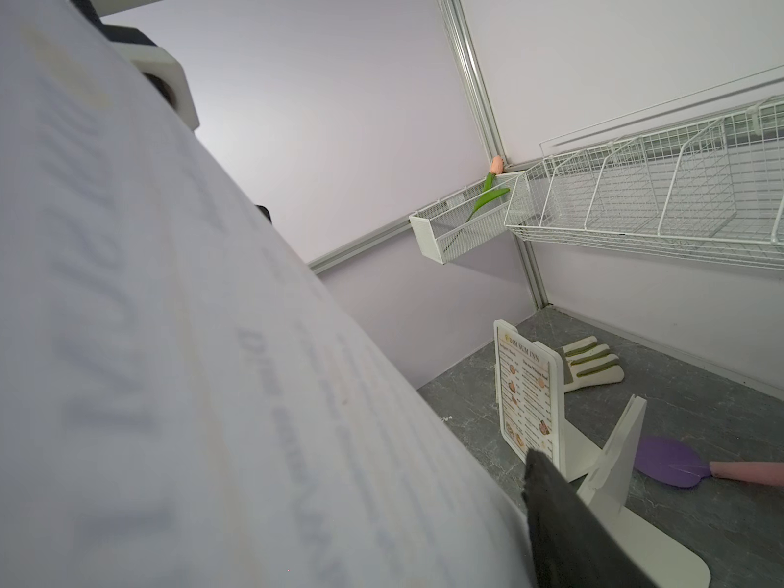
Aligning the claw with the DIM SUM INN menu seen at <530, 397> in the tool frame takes 0.149 m to the right and 0.274 m down.
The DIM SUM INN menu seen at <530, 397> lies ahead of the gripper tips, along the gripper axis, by 0.314 m.
